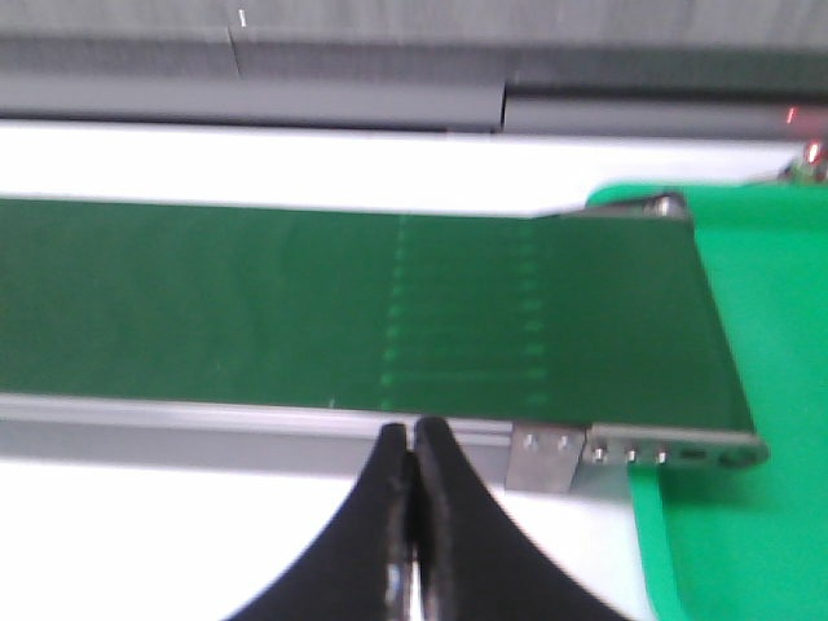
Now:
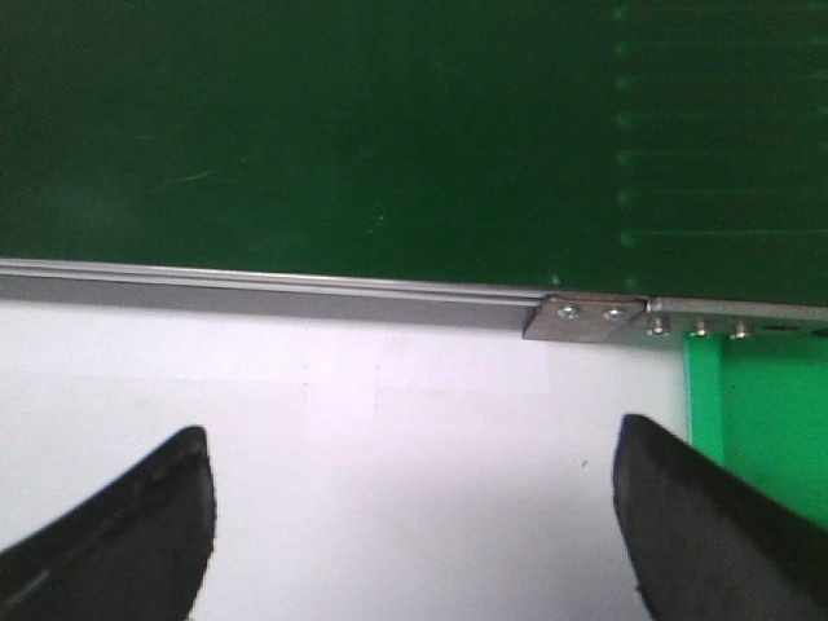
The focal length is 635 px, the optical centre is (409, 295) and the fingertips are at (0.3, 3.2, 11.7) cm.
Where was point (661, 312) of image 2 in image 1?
[599, 439]
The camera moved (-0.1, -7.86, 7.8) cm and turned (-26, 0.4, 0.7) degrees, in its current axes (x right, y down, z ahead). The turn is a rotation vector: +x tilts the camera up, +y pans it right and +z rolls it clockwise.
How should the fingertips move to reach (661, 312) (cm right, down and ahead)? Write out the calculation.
Match in image 1: (599, 439)
Lens distortion: small
Corrected for the turn = (599, 439) rotated by (26, -0.4, -0.7) degrees = (595, 143)
Shift in y = 143 - 312 = -169 px
Pixels from centre = 143 - 295 = -152 px
Depth = (focal length * move down - pixels from centre * move ahead) / shift = (635 * (-7.86) - (-152) * 7.8) / (-169) = (-4991.1 - (-1185.6)) / (-169) = -3805.5 / (-169) = 22.5 cm
Right of the camera = (x - centre x) * depth / focal length = (661 - 409) * 22.5 / 635 = 8.9 cm
Down from the camera = (y - centre y) * depth / focal length = (312 - 295) * 22.5 / 635 = 0.6 cm
Offset = (right, down, depth) - fingertips = (8.9, 0.6, 22.5) - (0.3, 3.2, 11.7) = (8.6, -2.6, 10.8) cm
Would closing now pinch that exact spot? no
